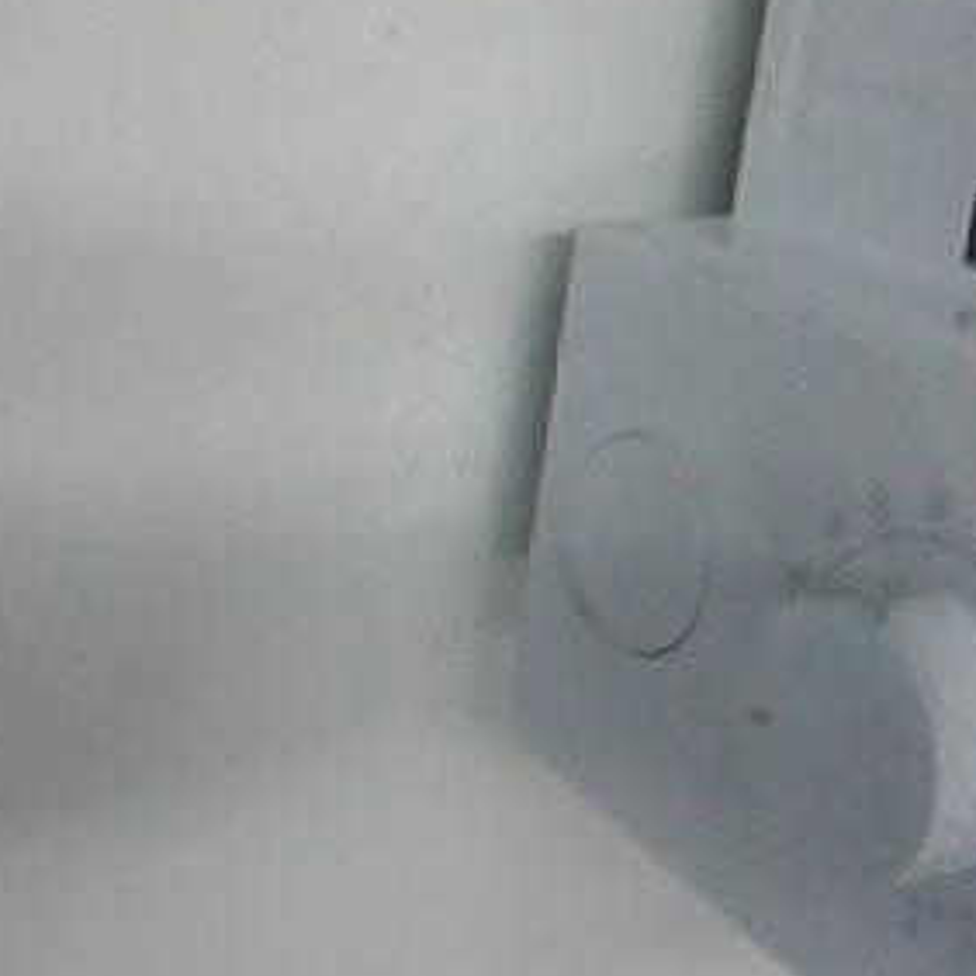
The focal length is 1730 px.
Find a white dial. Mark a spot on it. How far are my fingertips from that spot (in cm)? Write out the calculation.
Where the fingertips would meet: pixel (507, 780), depth ≈ 12.0 cm
White dial: pixel (936, 738), depth ≈ 20.8 cm
Ahead = object depth - fingertip depth = 20.8 - 12.0 = 8.8 cm
Right of the fingertips ≈ 5.2 cm
Down from the fingertips ≈ 1.8 cm
Straight-line distance = √(ahead² + right² + down²) = √(8.8² + 5.2² + 1.8²) = 10.4 cm
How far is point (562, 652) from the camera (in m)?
0.29
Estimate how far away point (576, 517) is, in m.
0.29
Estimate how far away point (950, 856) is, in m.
0.21
